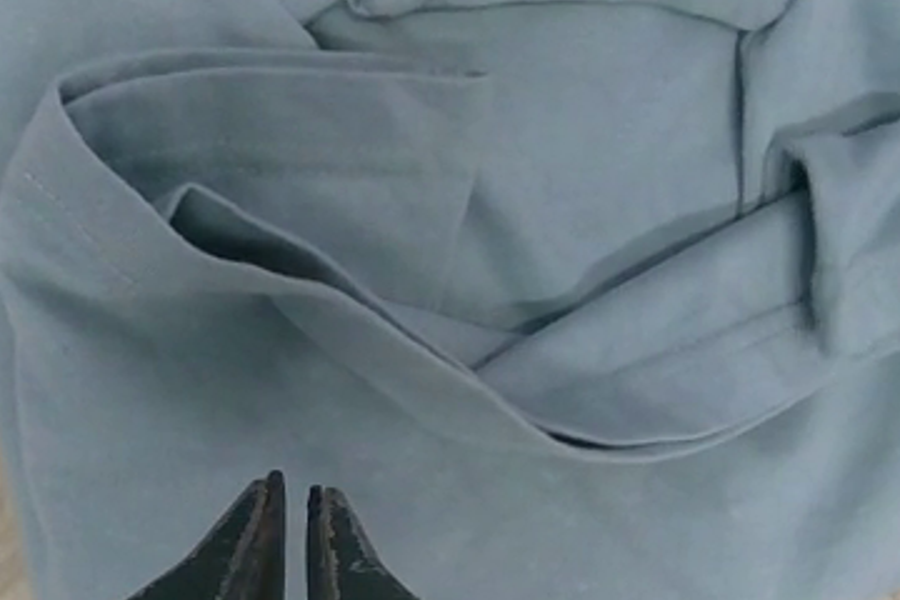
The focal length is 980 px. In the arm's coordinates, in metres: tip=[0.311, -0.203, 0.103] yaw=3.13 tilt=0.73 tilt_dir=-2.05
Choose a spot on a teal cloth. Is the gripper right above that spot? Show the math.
Teal cloth: pixel (533, 168)
Going straight down, the gripper lands at: (190, 398)
Error right in the picture ≈ 0.094 m
Error up in the picture ≈ 0.048 m
Picture right, in the arm's axes = (cos(yaw), sin(yaw)) = (cos(3.13), sin(3.13)) = (-1.000, 0.012)
Picture up, in the arm's axes = (-sin(yaw), cos(yaw)) = (-0.012, -1.000)
Move = error right × picture right + error up × picture up = 0.094 × (-1.000, 0.012) + 0.048 × (-0.012, -1.000) = (-0.095, -0.047) m
Target = tip + move = (0.311, -0.203) + (-0.095, -0.047) = (0.216, -0.250) m
Length of the move = √((-0.095)² + (-0.047)²) = 0.106 m
Lined up (within 0.02 m)? 0.106 ≥ 0.02, so no
